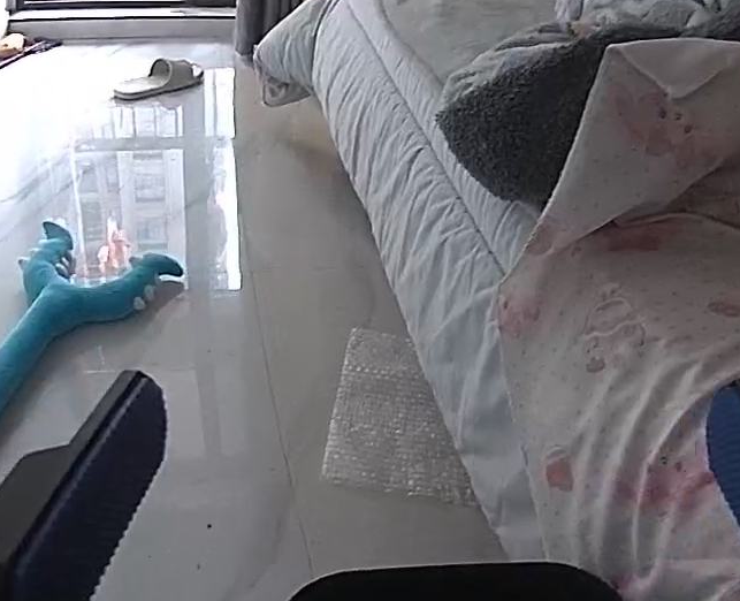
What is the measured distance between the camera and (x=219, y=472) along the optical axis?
0.805 metres

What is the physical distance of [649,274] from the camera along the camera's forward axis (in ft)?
1.433

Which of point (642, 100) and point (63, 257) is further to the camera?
point (63, 257)

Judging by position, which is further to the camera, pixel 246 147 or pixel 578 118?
pixel 246 147

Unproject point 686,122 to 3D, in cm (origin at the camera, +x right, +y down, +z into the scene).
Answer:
(20.3, -11.0, 41.2)

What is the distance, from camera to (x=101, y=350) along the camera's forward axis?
0.937 m

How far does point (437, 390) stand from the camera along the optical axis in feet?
2.166

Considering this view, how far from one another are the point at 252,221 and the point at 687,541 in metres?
1.013

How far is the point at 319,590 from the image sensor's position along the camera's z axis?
402mm

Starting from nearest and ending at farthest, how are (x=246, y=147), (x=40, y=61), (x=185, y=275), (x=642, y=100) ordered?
(x=642, y=100) < (x=185, y=275) < (x=246, y=147) < (x=40, y=61)

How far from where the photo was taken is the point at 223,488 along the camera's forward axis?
78.9 cm

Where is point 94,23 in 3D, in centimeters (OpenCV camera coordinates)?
(-86.3, -81.3, 193.9)

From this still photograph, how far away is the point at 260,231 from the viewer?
4.004ft

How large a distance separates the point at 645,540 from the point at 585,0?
56.8 cm

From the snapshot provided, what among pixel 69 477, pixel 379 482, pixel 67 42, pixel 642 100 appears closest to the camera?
pixel 69 477

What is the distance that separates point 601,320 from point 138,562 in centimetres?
54.0

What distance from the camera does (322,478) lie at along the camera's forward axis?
2.671ft

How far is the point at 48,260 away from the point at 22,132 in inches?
22.44

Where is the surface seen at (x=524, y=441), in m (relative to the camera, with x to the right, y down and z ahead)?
(0.108, 0.103, 0.495)

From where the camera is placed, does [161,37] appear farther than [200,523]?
Yes

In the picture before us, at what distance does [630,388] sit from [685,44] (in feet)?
0.731

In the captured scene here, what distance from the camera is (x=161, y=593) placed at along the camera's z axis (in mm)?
668

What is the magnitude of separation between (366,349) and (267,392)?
160 mm
